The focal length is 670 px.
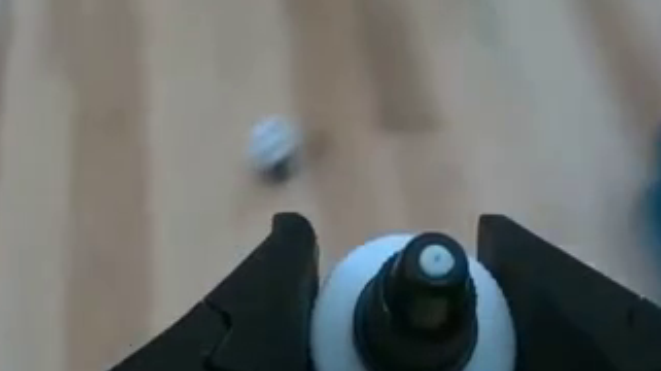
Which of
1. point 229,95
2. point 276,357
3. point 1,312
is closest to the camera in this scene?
point 276,357

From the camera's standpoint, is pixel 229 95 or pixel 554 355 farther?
pixel 229 95

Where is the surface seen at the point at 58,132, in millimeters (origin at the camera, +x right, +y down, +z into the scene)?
(-162, -32, 398)

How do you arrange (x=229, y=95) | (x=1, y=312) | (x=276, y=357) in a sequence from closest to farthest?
1. (x=276, y=357)
2. (x=1, y=312)
3. (x=229, y=95)

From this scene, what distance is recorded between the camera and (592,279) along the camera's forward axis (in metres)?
0.082

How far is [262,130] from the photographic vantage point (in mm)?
352

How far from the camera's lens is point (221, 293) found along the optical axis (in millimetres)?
79

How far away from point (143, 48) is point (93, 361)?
0.190 m

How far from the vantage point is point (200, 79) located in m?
0.406

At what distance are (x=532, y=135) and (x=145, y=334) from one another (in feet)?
0.758

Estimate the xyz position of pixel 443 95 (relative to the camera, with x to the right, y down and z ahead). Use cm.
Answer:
(6.6, -5.2, 38.7)

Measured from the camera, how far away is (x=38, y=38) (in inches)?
16.88

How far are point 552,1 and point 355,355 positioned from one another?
1.240 feet

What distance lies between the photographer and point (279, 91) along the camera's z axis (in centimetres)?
39.8

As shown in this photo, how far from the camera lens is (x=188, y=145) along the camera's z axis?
38.8 cm

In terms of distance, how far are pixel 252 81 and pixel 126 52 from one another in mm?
86

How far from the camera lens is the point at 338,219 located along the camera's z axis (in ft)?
1.186

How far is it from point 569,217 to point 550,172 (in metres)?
0.027

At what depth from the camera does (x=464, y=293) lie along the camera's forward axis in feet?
0.246

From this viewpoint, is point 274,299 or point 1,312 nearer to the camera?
point 274,299

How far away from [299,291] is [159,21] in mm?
381

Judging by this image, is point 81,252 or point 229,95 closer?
point 81,252

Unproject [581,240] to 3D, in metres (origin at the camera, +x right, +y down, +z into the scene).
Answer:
(0.128, 0.027, 0.346)
